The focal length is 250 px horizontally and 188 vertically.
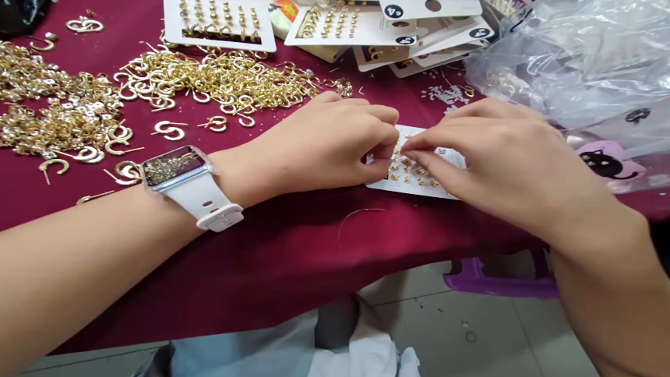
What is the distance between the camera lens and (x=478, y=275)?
3.051 feet

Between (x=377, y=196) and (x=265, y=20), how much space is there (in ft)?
0.73

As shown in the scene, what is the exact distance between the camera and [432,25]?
0.716 feet

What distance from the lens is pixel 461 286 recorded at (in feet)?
3.34

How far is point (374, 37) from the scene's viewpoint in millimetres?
202

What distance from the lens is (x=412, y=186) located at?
198mm

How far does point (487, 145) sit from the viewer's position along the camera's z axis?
0.13 metres

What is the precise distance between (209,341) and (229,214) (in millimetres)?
194

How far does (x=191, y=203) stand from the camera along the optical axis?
0.10 metres

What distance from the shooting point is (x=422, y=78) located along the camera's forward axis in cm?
27.4

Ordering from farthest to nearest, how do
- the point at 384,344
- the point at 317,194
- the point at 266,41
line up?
the point at 384,344 > the point at 266,41 > the point at 317,194

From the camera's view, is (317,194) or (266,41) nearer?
(317,194)

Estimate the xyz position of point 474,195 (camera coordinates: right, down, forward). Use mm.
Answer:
(79, 6, 149)

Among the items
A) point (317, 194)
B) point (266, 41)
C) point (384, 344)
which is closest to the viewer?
point (317, 194)

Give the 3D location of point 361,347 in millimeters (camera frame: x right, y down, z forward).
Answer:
(26, 222, 267)

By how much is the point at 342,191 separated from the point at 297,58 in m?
0.17

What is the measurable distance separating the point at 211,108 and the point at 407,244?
7.66 inches

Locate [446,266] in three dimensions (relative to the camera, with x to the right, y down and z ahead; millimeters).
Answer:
(458, 433, 1091)

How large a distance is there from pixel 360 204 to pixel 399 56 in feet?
0.58

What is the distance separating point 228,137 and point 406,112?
171mm

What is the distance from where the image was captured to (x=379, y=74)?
24.6 centimetres

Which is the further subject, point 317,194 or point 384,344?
point 384,344
